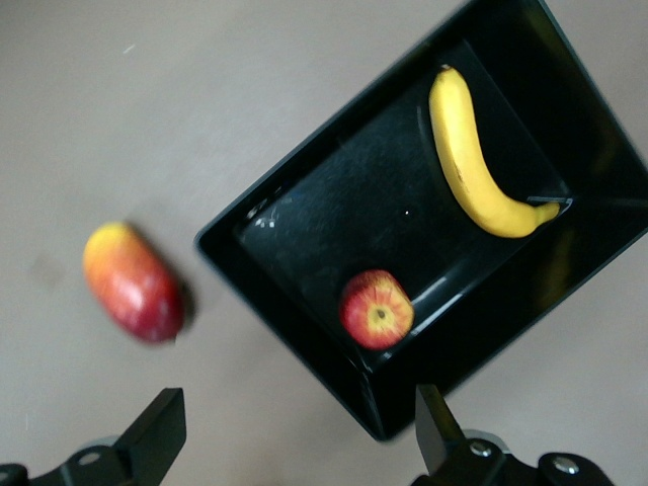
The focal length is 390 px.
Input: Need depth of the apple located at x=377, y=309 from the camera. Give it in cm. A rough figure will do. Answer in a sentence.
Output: The scene depth at the apple located at x=377, y=309 is 35 cm.
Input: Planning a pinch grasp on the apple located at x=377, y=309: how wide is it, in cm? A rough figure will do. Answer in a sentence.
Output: In reality, the apple located at x=377, y=309 is 6 cm wide.
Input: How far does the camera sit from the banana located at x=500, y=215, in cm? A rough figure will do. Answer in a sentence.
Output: The banana located at x=500, y=215 lies at roughly 38 cm from the camera.
